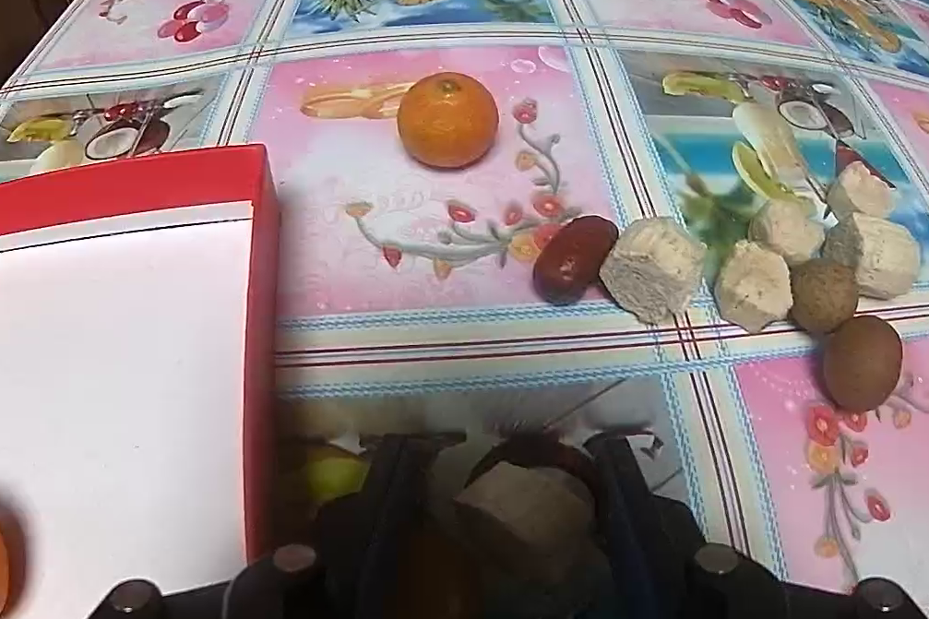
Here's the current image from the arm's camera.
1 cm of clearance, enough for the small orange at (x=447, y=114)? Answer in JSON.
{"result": false}
